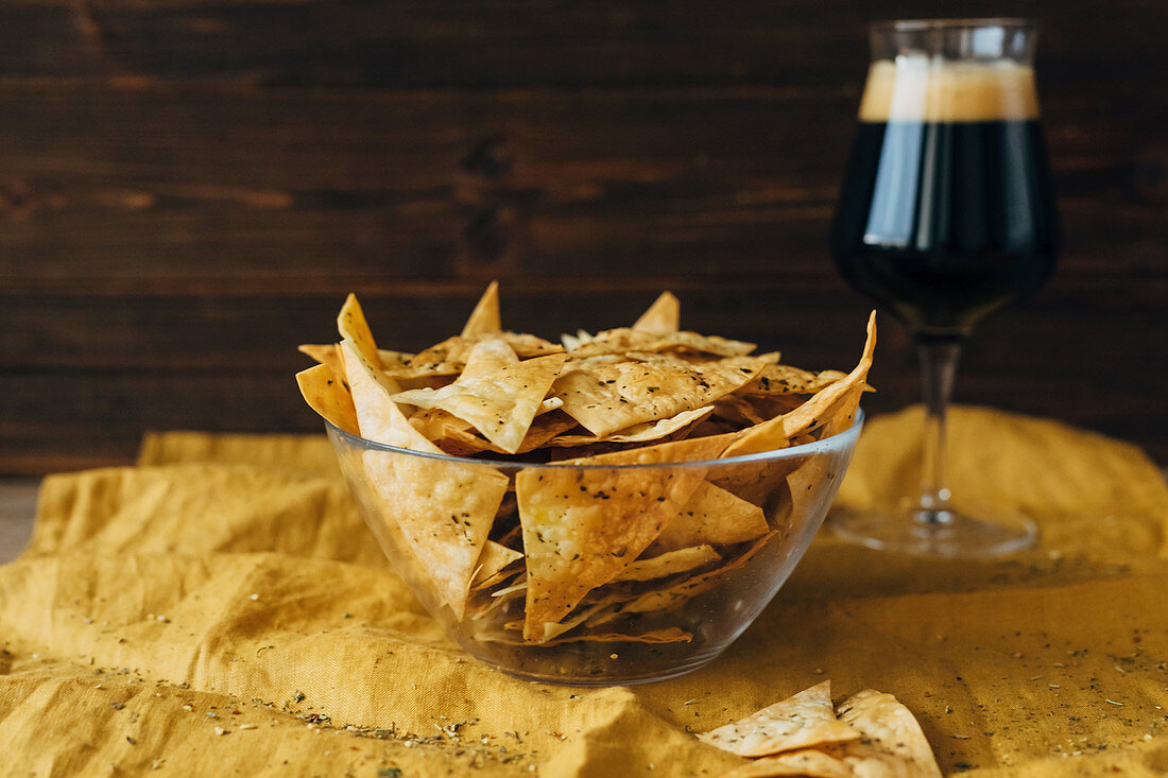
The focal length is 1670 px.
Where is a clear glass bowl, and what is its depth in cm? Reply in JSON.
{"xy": [625, 603], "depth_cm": 50.5}
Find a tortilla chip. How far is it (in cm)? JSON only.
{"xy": [607, 637], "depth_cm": 51.1}
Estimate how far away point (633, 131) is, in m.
0.826
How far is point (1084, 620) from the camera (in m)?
0.587
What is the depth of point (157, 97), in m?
0.823
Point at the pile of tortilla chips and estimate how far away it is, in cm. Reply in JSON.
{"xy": [591, 425], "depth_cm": 49.6}
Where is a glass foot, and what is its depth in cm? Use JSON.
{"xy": [934, 531], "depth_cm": 69.6}
